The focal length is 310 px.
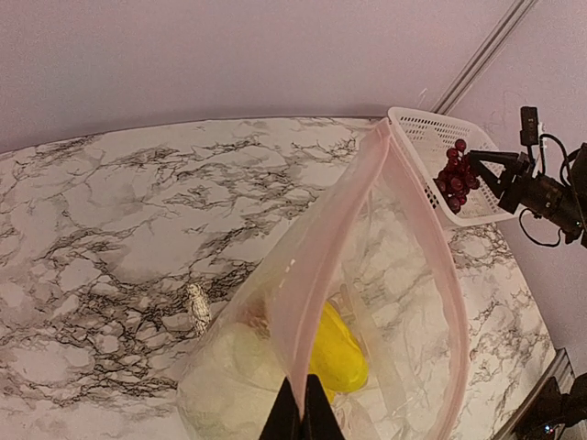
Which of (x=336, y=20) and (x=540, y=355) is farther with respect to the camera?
(x=540, y=355)

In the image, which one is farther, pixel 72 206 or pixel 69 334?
pixel 72 206

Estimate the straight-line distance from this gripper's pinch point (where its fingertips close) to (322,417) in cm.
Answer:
2.8

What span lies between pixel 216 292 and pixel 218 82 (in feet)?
1.128

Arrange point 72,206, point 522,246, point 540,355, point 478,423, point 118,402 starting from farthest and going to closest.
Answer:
point 522,246, point 540,355, point 478,423, point 72,206, point 118,402

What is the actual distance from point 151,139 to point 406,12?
514 mm

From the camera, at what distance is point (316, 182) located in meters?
0.520

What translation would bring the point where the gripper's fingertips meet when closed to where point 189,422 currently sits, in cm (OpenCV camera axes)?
(-12.3, 16.5, 18.9)

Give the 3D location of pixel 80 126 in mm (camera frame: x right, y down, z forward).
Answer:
(-368, -166, 412)

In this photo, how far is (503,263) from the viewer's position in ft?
1.962

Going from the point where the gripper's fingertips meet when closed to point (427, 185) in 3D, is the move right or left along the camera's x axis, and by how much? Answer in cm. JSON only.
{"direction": "right", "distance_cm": 20.5}

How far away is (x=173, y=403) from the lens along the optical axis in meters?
0.287

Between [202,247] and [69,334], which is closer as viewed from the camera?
[69,334]

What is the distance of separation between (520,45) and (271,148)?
2.150 feet

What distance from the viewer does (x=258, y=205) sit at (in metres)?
0.459

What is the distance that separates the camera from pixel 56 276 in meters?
0.304

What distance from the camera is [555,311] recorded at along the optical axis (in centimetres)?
55.3

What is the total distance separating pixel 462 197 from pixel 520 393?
410 millimetres

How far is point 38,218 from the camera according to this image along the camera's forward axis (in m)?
0.326

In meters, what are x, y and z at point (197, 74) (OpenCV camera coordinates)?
(-0.164, -0.244, 0.441)

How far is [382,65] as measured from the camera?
571mm

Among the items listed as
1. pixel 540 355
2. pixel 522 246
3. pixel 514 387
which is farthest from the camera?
pixel 522 246

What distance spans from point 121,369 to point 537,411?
2.337ft

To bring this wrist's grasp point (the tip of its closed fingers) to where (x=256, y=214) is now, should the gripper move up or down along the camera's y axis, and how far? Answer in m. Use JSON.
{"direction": "up", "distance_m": 0.071}

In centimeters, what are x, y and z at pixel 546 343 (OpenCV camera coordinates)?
(57.7, 27.4, 52.8)

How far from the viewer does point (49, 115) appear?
36.0 cm

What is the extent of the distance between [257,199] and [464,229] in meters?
0.441
